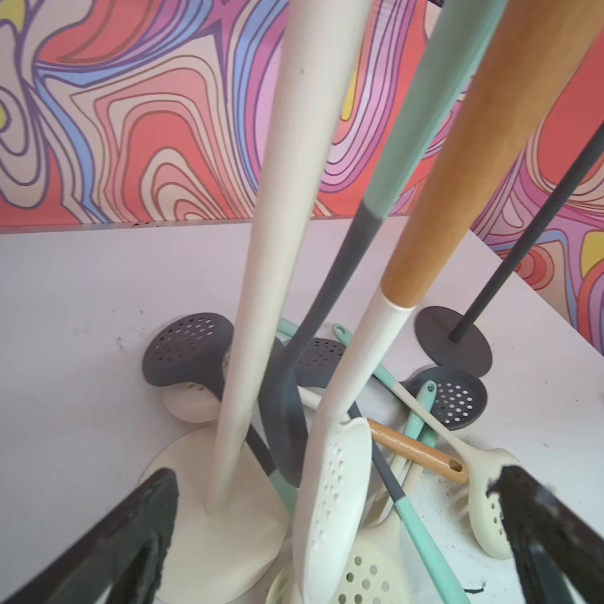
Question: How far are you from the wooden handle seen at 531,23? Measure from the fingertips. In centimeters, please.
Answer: Looks like 10.9 cm.

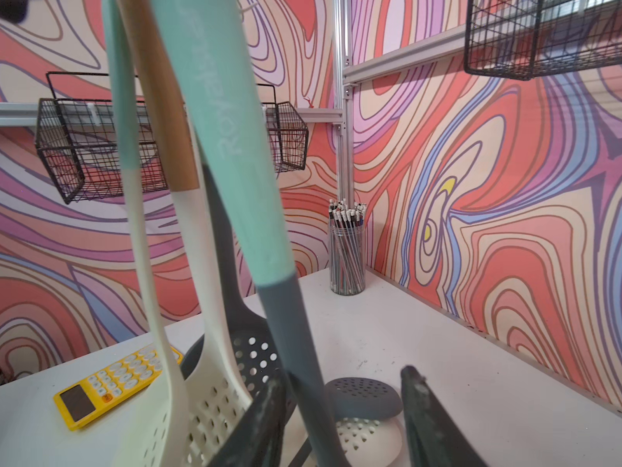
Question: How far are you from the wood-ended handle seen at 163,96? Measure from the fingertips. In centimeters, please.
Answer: Looks like 16.4 cm.

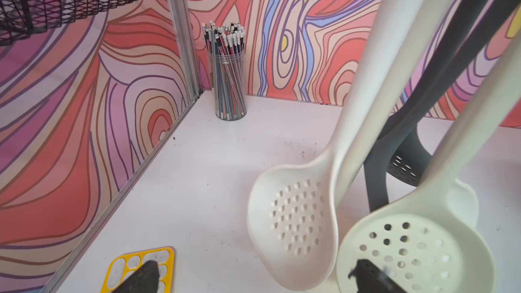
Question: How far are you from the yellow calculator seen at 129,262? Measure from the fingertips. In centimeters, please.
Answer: Looks like 26.6 cm.

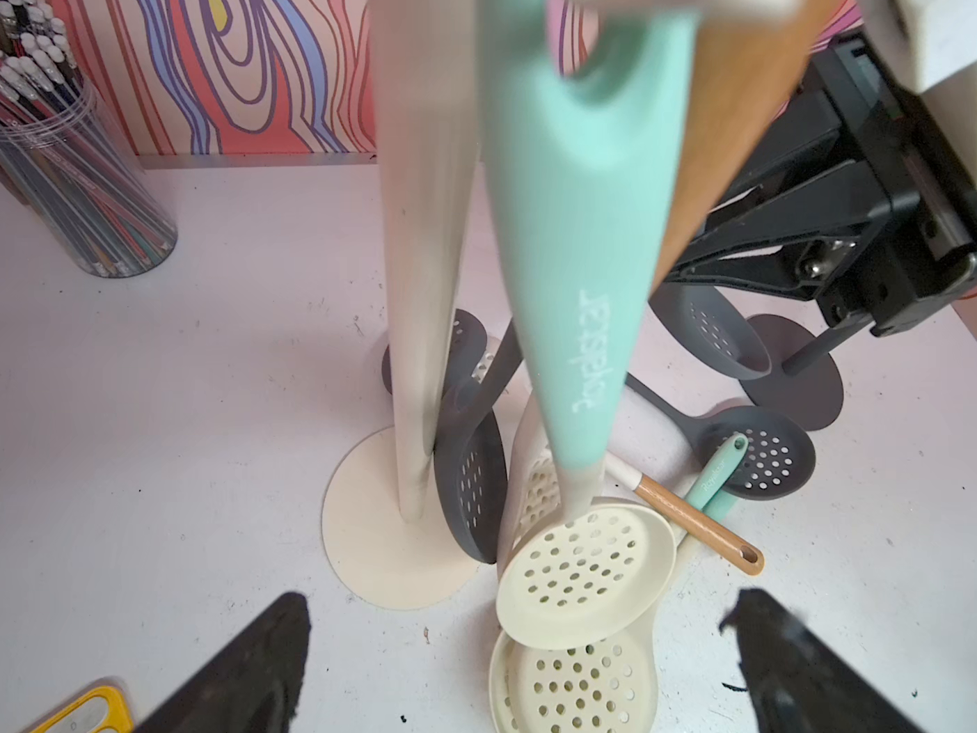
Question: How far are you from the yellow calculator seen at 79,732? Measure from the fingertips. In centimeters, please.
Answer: Looks like 36.8 cm.

